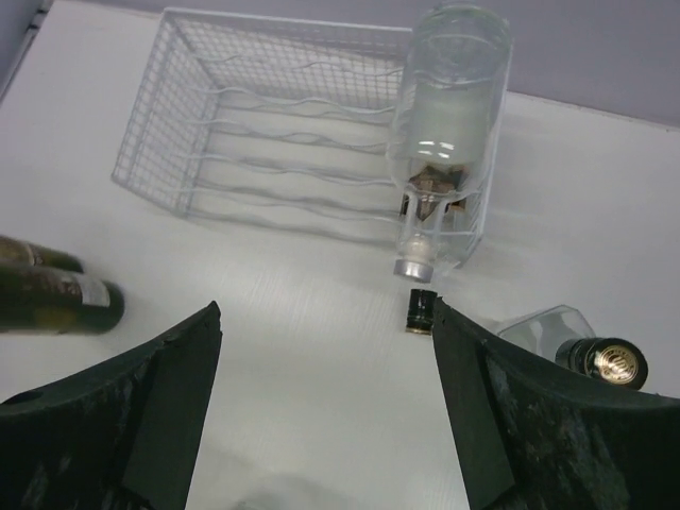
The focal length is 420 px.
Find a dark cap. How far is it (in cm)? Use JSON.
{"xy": [421, 303], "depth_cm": 44.0}
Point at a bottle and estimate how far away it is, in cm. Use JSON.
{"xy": [46, 300], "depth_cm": 41.9}
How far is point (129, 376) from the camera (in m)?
0.09
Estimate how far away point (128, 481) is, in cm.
8.4
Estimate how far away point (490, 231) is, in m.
0.51
